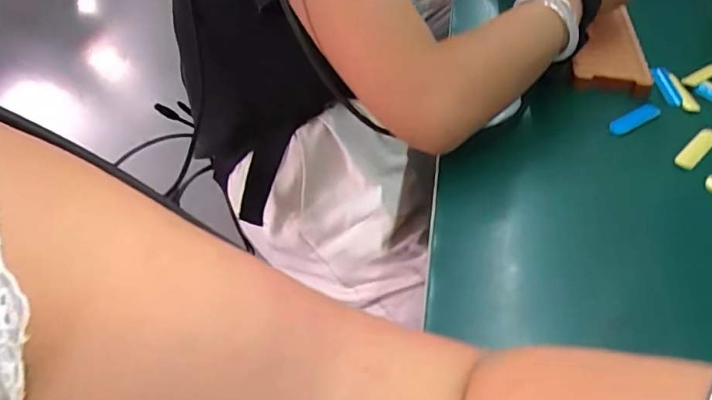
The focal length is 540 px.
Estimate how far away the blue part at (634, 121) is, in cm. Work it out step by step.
Endpoints: (610, 132), (658, 107)
Physical span ~ 4.8 cm
Span in pixels = sqrt((658 - 610)**2 + (132 - 107)**2) = 54 px
Distance = focal length * physical span / span in pixels = 540 * 4.8 / 54 = 48.0 cm
